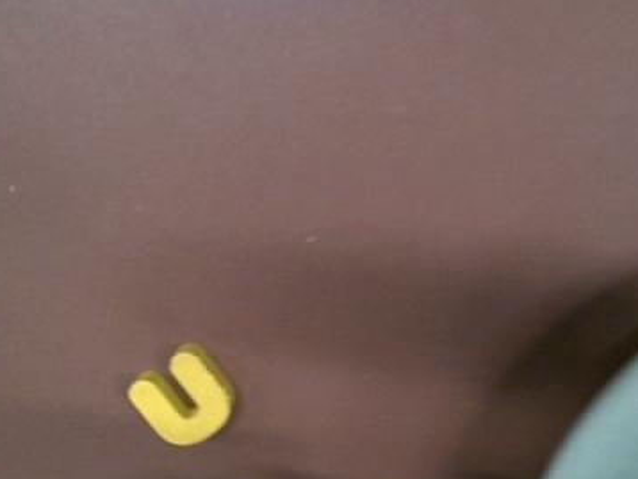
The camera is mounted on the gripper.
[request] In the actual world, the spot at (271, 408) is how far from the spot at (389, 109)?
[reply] Approx. 89 mm
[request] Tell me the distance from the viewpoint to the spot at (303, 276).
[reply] Approx. 190 mm
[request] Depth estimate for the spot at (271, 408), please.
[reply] Approx. 196 mm
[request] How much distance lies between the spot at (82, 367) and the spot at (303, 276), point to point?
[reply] Approx. 68 mm
